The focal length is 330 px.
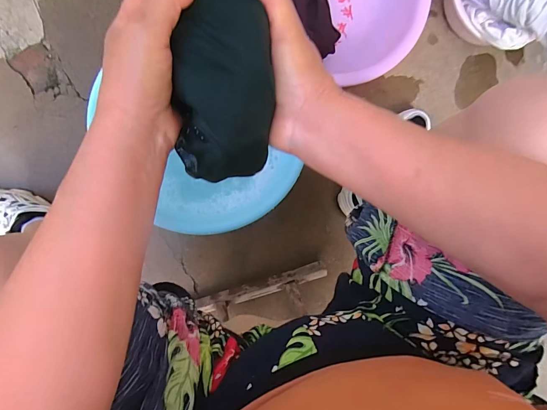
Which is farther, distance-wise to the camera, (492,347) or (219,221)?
(219,221)

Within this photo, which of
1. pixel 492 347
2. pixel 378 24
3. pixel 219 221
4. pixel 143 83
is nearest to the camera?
pixel 143 83

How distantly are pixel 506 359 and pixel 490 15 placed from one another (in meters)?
0.59

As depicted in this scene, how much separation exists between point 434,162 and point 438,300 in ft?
0.48

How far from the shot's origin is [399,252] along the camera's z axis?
1.110ft

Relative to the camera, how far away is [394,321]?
12.88 inches

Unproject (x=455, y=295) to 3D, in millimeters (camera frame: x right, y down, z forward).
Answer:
(152, 76, 291)

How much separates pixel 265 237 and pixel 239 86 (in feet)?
1.63

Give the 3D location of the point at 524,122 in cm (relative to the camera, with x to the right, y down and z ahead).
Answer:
(17.3, -5.7, 23.8)

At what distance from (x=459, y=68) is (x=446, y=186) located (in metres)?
0.63

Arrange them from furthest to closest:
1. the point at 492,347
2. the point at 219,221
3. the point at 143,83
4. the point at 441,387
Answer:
the point at 219,221, the point at 492,347, the point at 441,387, the point at 143,83

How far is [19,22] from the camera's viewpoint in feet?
1.82

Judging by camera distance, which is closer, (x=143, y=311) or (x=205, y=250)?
(x=143, y=311)

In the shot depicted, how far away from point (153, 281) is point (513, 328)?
1.847 ft

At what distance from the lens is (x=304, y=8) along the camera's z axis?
21.29 inches

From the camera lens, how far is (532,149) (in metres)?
0.24

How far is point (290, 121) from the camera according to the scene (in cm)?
23.5

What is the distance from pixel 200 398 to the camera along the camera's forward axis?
29.3 cm

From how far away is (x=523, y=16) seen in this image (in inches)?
22.11

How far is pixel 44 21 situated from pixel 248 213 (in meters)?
0.50

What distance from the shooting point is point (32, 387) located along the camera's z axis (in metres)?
0.17

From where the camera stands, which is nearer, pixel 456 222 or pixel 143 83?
pixel 143 83

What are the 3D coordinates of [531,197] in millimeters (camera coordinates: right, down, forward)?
(147, -5, 199)
